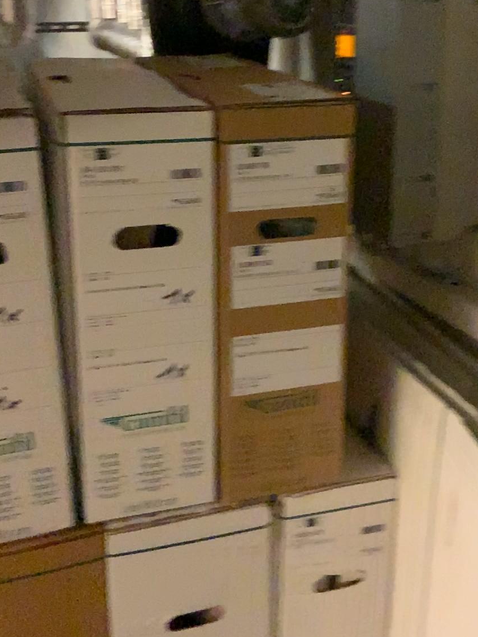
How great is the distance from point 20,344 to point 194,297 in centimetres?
25

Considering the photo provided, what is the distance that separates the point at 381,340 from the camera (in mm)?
1564

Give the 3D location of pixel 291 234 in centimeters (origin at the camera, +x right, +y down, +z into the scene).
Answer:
(8, -12, 131)

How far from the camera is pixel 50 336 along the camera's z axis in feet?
4.13

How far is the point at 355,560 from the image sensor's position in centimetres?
154

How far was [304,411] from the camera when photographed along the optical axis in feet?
4.68

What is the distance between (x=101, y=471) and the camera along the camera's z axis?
4.50ft

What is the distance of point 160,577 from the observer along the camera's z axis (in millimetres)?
1459

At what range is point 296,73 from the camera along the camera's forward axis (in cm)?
171

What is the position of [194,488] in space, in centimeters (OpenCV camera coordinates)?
(-7, 26, 143)

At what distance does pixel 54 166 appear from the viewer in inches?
46.3

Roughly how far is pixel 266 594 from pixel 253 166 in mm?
722

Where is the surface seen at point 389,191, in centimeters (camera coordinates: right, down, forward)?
(26, -22, 152)

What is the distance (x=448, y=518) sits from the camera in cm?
130
